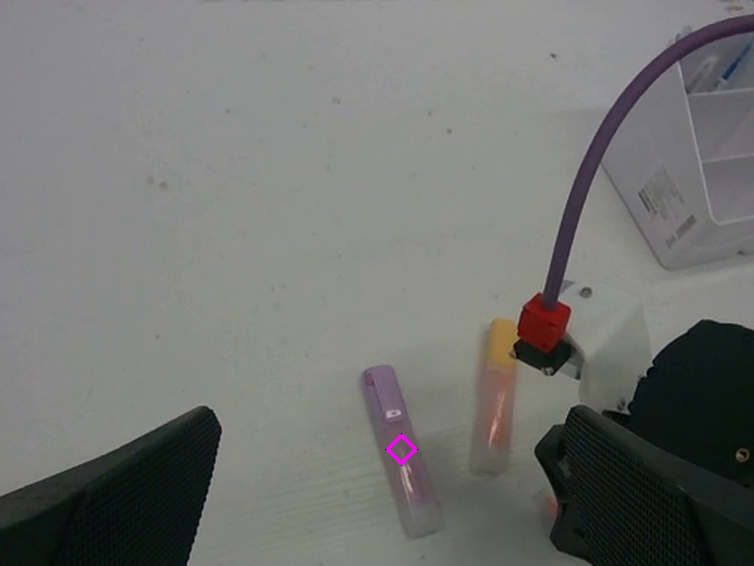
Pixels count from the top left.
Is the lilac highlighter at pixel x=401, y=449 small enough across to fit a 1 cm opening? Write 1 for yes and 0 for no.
0
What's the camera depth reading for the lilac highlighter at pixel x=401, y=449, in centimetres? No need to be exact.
About 39 cm
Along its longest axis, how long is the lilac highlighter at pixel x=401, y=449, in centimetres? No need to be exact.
About 12 cm
